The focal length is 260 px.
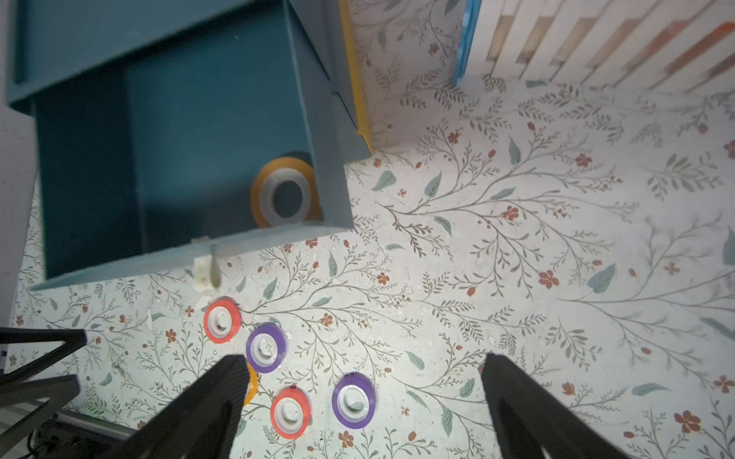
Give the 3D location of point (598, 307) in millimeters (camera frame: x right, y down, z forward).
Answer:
(245, 81, 269)

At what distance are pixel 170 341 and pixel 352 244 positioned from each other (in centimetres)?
31.4

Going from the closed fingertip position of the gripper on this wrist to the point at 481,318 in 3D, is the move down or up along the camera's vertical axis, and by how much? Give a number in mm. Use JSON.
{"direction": "down", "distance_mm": 49}

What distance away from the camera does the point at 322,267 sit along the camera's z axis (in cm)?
34.1

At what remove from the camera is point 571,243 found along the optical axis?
27.9 centimetres

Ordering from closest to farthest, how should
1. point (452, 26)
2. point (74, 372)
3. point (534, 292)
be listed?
point (534, 292), point (452, 26), point (74, 372)

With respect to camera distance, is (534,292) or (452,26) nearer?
(534,292)

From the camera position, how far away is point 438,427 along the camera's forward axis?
0.962 ft

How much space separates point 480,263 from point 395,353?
0.14 m

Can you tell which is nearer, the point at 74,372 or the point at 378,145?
the point at 378,145

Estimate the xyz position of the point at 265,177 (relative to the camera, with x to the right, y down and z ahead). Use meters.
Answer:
(-0.075, -0.034, 0.195)

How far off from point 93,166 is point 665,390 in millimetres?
538

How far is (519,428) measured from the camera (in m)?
0.08

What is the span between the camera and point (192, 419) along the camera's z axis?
7.0 centimetres

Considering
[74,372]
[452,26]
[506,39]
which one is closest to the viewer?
[506,39]

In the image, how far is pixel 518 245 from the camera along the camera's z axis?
29.1cm

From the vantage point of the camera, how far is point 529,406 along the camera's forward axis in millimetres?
74

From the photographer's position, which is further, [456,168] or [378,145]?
[378,145]

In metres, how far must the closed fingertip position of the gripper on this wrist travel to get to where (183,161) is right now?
0.21

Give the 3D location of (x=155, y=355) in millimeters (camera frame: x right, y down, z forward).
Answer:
(-316, 185, 388)

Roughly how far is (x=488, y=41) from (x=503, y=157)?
0.377 feet

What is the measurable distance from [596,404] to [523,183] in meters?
0.23

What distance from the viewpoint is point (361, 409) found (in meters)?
0.31

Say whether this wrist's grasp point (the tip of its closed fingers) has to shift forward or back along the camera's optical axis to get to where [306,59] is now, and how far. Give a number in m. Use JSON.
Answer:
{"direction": "forward", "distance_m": 0.042}

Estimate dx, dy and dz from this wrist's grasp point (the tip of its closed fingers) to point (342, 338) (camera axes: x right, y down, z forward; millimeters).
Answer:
(-28, 84, 232)

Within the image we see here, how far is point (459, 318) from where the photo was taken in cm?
29.8

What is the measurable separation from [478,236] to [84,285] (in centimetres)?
62.6
